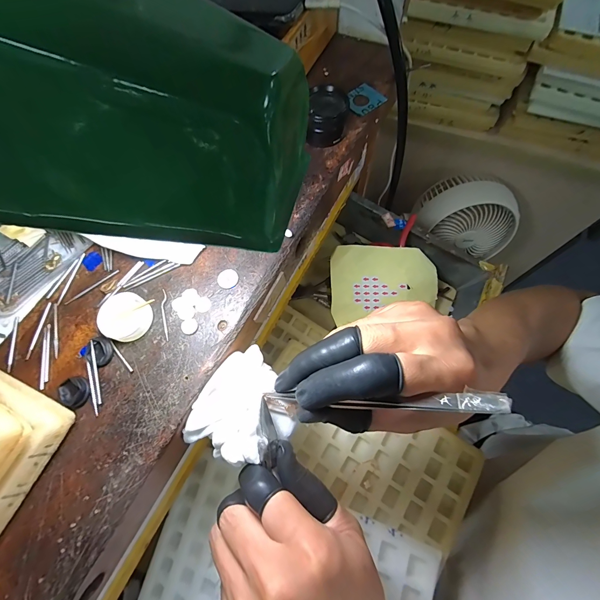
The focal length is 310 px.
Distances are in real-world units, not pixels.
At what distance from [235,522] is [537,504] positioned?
0.241m

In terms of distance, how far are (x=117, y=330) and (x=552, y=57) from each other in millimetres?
677

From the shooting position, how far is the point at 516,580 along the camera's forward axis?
23.5 centimetres

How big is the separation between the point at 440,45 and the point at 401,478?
648 mm

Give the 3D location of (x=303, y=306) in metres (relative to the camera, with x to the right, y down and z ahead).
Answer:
(0.005, 0.010, 0.451)

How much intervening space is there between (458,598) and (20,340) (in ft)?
1.468

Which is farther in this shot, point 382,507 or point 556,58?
point 556,58

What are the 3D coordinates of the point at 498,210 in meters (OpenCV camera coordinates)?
(0.378, -0.170, 0.582)

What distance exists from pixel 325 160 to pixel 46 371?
0.264m

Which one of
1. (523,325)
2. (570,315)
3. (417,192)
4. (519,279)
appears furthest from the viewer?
(519,279)

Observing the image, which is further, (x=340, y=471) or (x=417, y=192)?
(x=417, y=192)

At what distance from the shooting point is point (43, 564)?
166 millimetres

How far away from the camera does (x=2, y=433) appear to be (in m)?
0.154

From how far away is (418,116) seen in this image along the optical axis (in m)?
0.609

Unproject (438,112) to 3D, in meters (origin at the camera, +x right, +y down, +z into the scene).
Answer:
(0.270, -0.365, 0.596)

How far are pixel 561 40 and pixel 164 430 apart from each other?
69.3 centimetres

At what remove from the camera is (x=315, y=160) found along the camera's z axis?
26.7 centimetres

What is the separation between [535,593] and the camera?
21.6 centimetres

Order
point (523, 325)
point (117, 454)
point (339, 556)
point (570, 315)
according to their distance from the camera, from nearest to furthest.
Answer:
point (339, 556), point (117, 454), point (523, 325), point (570, 315)

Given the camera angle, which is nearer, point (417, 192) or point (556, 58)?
point (556, 58)

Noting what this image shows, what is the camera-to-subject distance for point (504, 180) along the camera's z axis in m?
0.671

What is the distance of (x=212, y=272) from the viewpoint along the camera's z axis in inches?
9.02

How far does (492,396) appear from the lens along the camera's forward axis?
13.4 cm
